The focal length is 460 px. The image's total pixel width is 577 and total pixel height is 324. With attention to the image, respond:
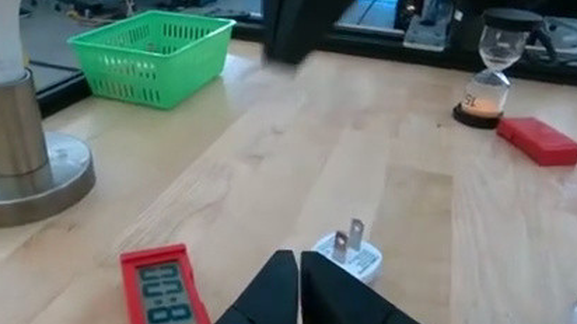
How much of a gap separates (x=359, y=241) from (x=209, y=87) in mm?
319

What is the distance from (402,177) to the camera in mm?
346

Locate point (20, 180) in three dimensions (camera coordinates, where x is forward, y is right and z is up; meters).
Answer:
(0.273, -0.170, -0.011)

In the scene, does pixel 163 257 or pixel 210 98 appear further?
pixel 210 98

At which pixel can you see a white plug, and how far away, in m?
(352, 253), 0.208 m

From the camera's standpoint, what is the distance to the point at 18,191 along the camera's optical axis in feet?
0.867

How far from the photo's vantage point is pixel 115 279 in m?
0.231

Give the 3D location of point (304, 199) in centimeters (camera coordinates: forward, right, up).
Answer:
(31.2, 1.0, -2.6)

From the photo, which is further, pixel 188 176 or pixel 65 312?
pixel 188 176

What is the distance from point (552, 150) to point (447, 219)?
0.133m

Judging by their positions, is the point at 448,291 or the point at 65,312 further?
the point at 448,291

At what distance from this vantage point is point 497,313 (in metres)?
0.233

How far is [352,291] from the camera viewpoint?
0.271 feet

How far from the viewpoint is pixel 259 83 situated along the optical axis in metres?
0.505

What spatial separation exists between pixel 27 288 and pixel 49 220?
0.194ft

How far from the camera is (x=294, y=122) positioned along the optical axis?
16.58 inches

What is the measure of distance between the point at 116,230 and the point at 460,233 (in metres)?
0.213

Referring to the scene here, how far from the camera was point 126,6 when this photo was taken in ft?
12.638
